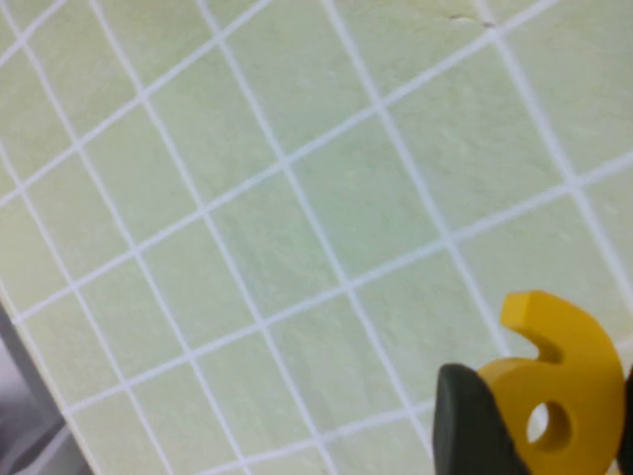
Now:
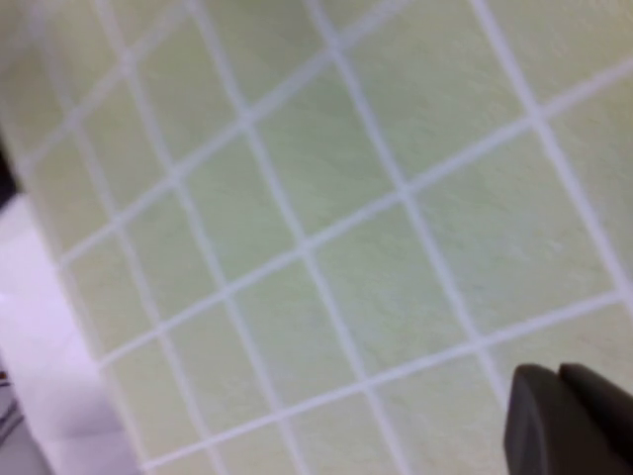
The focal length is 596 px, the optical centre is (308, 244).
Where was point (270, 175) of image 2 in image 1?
[113, 33]
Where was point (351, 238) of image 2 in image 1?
[183, 84]
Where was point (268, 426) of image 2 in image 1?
[120, 261]
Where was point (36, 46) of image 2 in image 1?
out of view
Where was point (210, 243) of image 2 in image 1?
[62, 101]
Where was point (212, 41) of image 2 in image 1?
out of view
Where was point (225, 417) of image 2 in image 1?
[82, 260]
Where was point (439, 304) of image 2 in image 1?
[253, 132]
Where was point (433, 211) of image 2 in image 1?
[246, 53]
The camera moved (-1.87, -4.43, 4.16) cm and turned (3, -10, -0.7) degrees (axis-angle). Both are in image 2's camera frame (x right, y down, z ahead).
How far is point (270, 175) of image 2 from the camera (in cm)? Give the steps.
Match in image 1: (113, 33)
Lens distortion: small
Without the rotation = (113, 33) rotated by (-3, 10, 0.7) degrees = (227, 73)
Parallax in y = 73 - 175 = -102 px
Pixels from centre = 73 - 244 = -171 px
Depth = (focal length × move down - pixels from centre × move ahead) / parallax = (596 × (-4.43) - (-171) × 4.16) / (-102) = (-2640.28 - (-711.36)) / (-102) = -1928.92 / (-102) = 18.9 cm
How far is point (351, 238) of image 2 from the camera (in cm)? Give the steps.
Match in image 1: (183, 84)
Lens distortion: small
Without the rotation = (183, 84) rotated by (-3, 10, 0.7) degrees = (291, 119)
Parallax in y = 119 - 238 = -119 px
Pixels from centre = 119 - 244 = -125 px
Depth = (focal length × move down - pixels from centre × move ahead) / parallax = (596 × (-4.43) - (-125) × 4.16) / (-119) = (-2640.28 - (-520)) / (-119) = -2120.28 / (-119) = 17.8 cm
